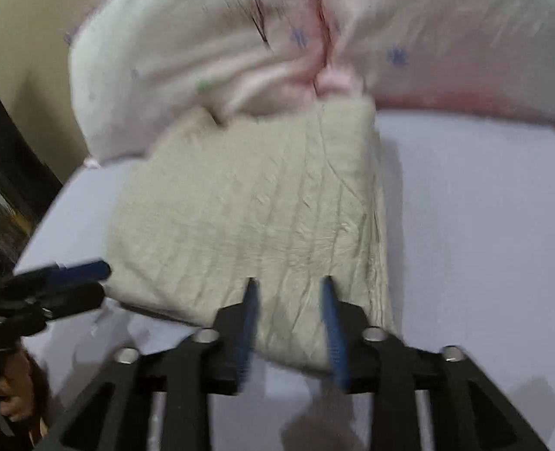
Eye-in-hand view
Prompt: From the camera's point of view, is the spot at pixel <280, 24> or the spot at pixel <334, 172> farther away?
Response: The farther one is the spot at pixel <280, 24>.

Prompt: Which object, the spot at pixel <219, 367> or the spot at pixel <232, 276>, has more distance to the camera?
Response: The spot at pixel <232, 276>, it's more distant.

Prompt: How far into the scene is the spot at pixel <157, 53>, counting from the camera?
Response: The depth is 297 millimetres.

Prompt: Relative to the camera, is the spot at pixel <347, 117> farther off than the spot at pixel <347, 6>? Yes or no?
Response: No.

